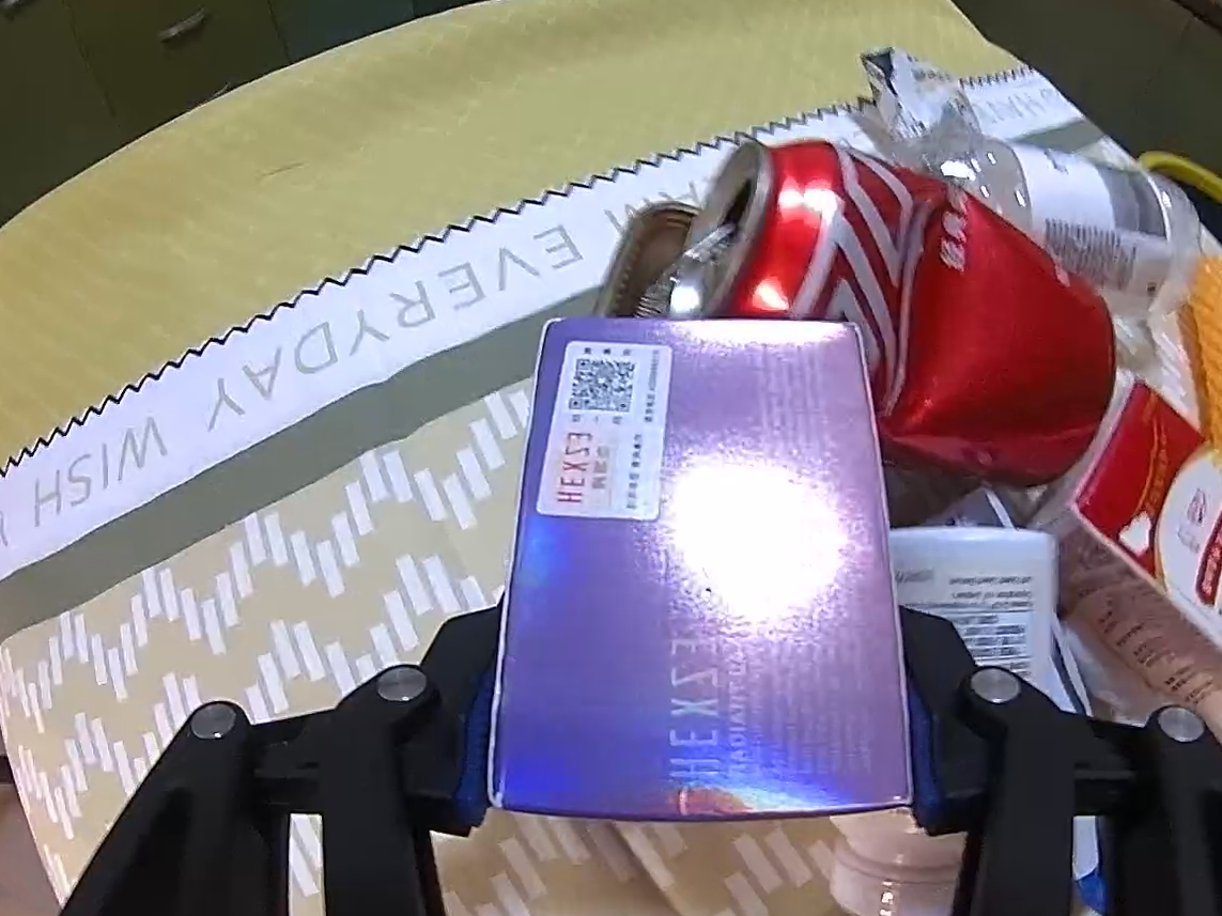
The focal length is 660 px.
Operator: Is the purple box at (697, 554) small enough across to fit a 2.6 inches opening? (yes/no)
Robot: yes
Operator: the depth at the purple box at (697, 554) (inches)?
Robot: The purple box at (697, 554) sits about 3.3 inches away.
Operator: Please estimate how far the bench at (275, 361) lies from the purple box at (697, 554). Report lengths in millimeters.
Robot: I get 173 millimeters.
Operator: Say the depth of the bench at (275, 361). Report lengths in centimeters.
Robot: It's 18.4 centimeters away.
